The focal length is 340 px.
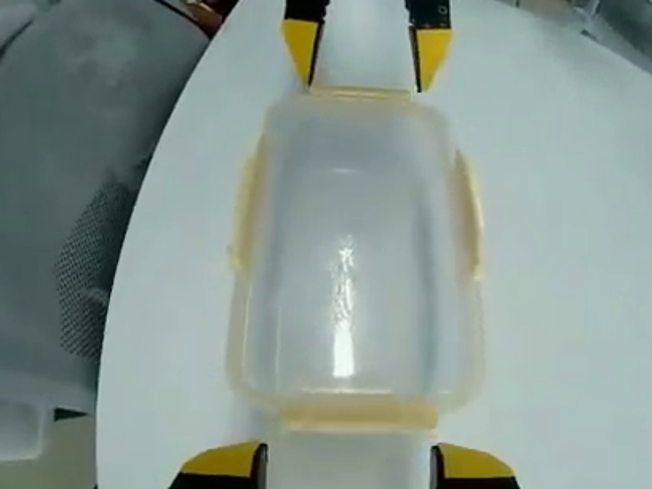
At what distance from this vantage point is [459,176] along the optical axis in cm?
25.5

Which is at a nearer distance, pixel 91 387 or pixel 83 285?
pixel 91 387

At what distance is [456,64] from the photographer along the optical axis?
1.082ft

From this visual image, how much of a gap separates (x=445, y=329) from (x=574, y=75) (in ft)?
1.501

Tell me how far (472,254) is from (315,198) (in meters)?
0.120

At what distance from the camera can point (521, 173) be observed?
26.0 cm

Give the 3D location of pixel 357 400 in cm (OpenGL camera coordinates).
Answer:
(1.8, -9.2, -18.4)

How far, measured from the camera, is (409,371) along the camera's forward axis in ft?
0.627

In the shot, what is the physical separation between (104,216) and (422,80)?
272mm

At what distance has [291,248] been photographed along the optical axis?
0.227 m

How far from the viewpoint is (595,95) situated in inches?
13.40

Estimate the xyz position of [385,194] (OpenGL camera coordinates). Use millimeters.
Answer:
(44, 38, -246)

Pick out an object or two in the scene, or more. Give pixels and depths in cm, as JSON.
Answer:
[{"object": "yellow latch", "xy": [245, 219], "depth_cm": 23.8}, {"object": "white table", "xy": [596, 275], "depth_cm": 21.8}]

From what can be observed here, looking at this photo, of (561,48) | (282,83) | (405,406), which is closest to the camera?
(405,406)

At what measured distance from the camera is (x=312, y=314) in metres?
0.208

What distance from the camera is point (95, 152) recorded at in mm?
248

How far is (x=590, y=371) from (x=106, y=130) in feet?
1.528
